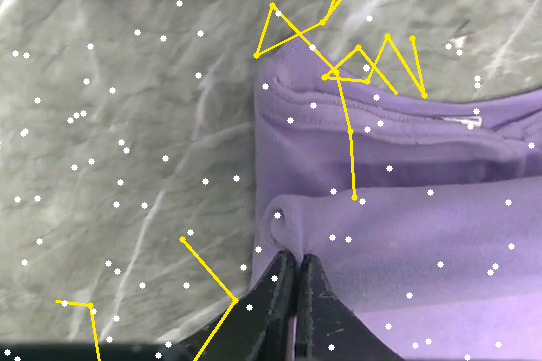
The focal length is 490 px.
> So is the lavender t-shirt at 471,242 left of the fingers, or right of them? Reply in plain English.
Compared with the jaws, the lavender t-shirt at 471,242 is off to the right.
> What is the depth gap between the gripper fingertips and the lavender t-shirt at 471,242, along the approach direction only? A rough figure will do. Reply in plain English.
Along the tool axis, the lavender t-shirt at 471,242 sits beyond the tool tip by 3 centimetres.
